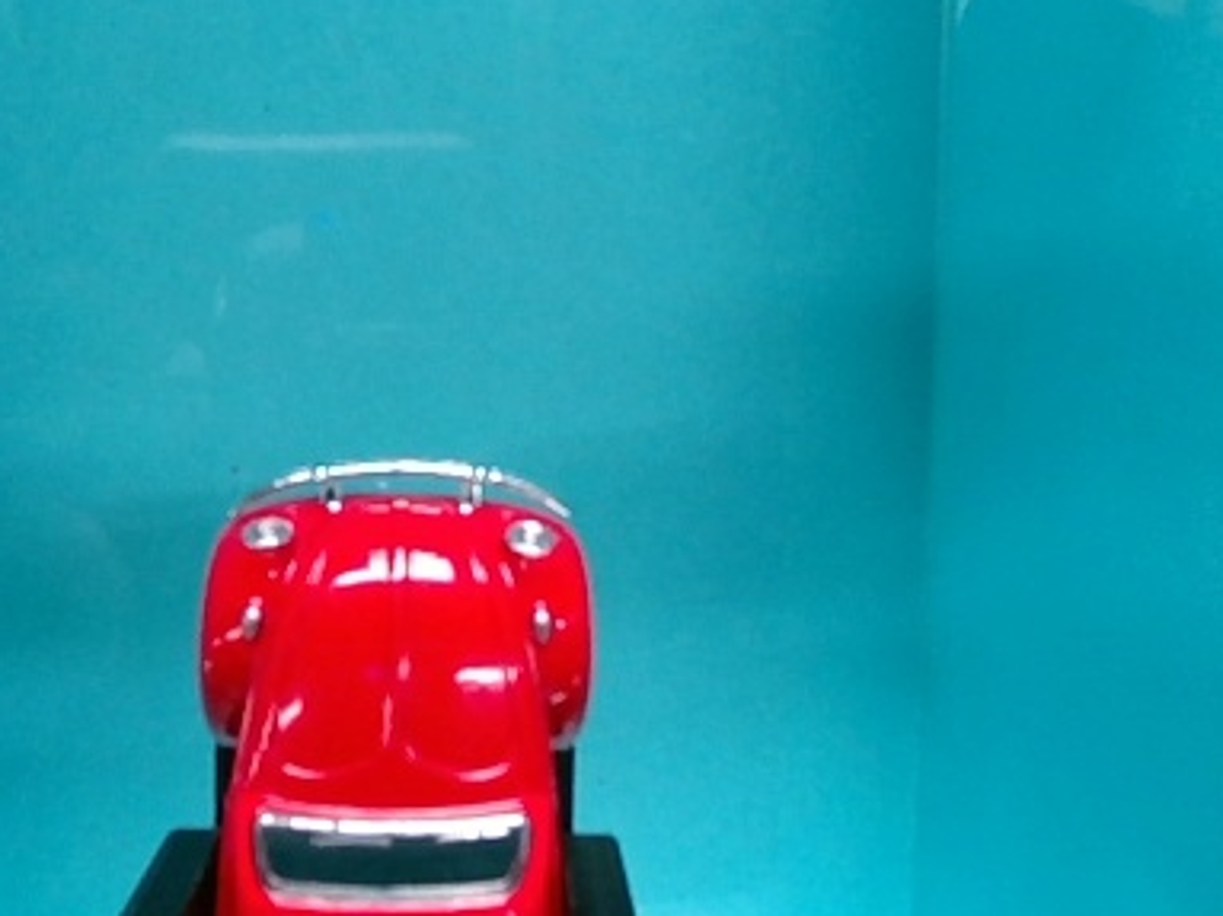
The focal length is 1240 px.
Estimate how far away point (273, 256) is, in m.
0.217
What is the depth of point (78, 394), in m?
0.218
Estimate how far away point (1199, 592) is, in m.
0.172
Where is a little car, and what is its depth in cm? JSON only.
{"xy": [397, 620], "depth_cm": 13.3}
